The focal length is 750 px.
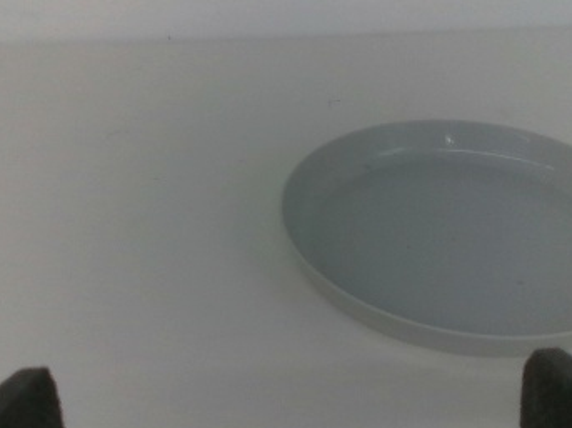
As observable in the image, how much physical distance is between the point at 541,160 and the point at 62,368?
0.924ft

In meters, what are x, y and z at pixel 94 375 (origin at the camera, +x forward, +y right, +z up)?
(0.306, -0.078, -0.066)

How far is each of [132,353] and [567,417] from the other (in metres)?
0.24

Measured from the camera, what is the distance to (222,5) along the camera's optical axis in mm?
584

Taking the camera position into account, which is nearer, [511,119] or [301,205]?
[301,205]

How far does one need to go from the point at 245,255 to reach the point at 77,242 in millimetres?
87

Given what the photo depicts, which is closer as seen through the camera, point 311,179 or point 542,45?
point 311,179

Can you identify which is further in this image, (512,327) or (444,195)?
(444,195)

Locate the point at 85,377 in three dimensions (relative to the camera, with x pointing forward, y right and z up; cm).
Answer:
(30.6, -8.1, -6.6)

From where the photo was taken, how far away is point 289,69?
56.1cm

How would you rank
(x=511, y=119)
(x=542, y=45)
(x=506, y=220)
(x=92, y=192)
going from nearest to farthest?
(x=506, y=220) < (x=92, y=192) < (x=511, y=119) < (x=542, y=45)

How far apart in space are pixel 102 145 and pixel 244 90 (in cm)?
11.5

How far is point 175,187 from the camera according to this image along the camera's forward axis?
42.4 cm

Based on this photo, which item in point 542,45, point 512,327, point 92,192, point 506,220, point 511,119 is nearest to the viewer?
point 512,327

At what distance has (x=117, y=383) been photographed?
30.2 cm

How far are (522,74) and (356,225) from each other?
23.6 centimetres

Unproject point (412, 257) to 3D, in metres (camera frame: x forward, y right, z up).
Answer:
(0.367, 0.062, -0.021)

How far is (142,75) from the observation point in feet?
1.81

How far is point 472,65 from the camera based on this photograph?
0.56m

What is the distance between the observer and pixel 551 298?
1.116ft

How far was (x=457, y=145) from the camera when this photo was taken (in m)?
0.45

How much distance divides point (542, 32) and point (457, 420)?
1.389 ft

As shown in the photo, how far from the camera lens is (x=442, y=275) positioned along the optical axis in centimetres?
35.5
